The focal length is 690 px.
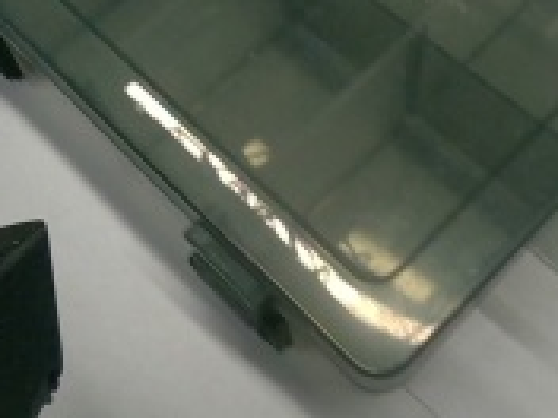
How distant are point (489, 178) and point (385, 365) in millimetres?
43

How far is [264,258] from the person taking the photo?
5.34 inches

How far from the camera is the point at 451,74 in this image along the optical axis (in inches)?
6.28

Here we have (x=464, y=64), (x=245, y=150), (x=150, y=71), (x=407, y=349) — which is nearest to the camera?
(x=407, y=349)

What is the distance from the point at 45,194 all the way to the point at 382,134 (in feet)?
0.323

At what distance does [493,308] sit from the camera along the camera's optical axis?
0.569 feet

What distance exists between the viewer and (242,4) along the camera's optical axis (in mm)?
186

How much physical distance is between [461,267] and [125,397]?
0.096m

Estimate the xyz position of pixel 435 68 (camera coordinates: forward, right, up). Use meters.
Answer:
(0.164, 0.038, 0.034)

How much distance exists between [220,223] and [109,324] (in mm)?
64

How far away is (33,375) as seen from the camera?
0.087m

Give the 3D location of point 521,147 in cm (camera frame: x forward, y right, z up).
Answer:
(13.9, 5.0, 1.3)

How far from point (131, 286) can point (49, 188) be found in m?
0.041

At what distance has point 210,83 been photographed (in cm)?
20.1

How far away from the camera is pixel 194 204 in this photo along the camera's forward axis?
0.144 m

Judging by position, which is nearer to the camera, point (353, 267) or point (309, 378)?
point (353, 267)

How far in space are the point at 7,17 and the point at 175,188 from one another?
65 mm

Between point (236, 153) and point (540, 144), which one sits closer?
point (540, 144)

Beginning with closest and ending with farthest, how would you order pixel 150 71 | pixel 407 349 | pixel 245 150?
pixel 407 349 < pixel 150 71 < pixel 245 150

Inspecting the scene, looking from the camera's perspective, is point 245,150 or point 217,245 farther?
point 245,150

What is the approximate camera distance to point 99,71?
15.9 centimetres

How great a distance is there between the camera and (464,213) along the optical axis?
0.134 m

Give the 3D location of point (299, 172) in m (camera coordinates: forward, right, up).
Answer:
(0.163, 0.005, 0.009)
